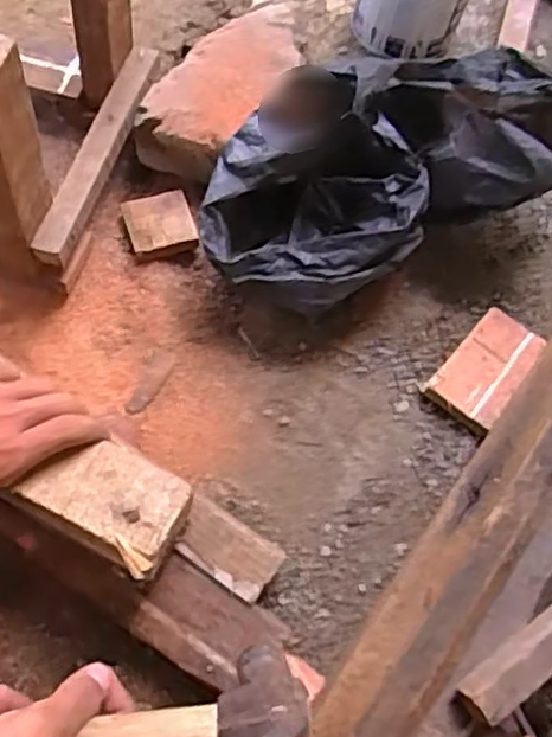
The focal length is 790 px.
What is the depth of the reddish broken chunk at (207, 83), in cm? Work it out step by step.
Endpoints: (285, 2), (151, 169)
Real size ≈ 20.6 cm
Size in pixels = √((285 - 151)² + (169 - 2)²) = 214 px
Depth = focal length × real size / size in pixels = 790 × 20.6 / 214 = 76.0 cm
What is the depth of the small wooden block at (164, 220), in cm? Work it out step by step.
Endpoints: (125, 234), (193, 217)
Real size ≈ 6.4 cm
Size in pixels = √((193 - 125)² + (234 - 217)²) = 70 px
Depth = focal length × real size / size in pixels = 790 × 6.4 / 70 = 72.2 cm
